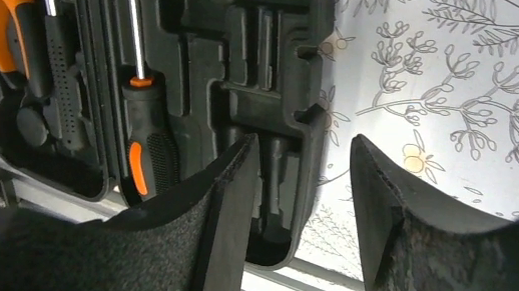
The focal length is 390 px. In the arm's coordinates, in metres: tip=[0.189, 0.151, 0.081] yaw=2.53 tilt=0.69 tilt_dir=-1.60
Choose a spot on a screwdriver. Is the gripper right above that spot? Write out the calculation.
Screwdriver: pixel (153, 158)
Where the gripper would land: (363, 88)
Offset right in the picture ≈ -0.130 m
Offset up in the picture ≈ -0.055 m
Picture right, in the arm's axes = (cos(yaw), sin(yaw)) = (cos(2.53), sin(2.53)) = (-0.819, 0.574)
Picture up, in the arm's axes = (-sin(yaw), cos(yaw)) = (-0.574, -0.819)
Move = offset right · picture right + offset up · picture up = -0.130 · (-0.819, 0.574) + (-0.055) · (-0.574, -0.819) = (0.138, -0.030) m
Goal = tip + move = (0.189, 0.151) + (0.138, -0.030) = (0.327, 0.121) m
Distance to move = √(0.138² + (-0.030)²) = 0.141 m
Lined up (within 0.02 m)? 0.141 ≥ 0.02, so no
